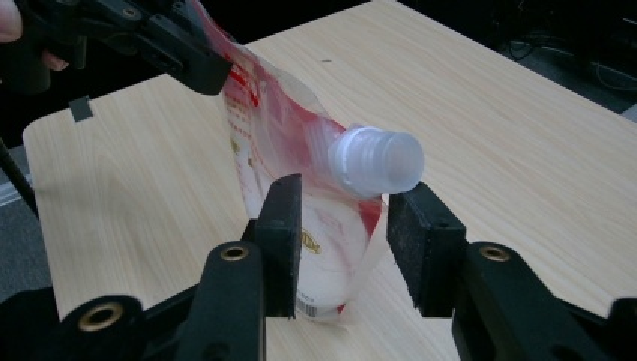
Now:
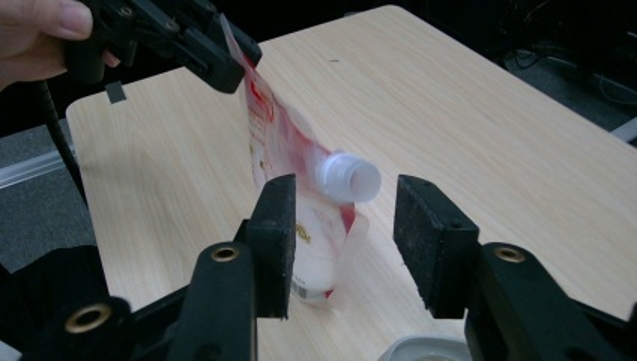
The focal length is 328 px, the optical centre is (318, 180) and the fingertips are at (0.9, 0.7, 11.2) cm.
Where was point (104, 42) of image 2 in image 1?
[41, 40]
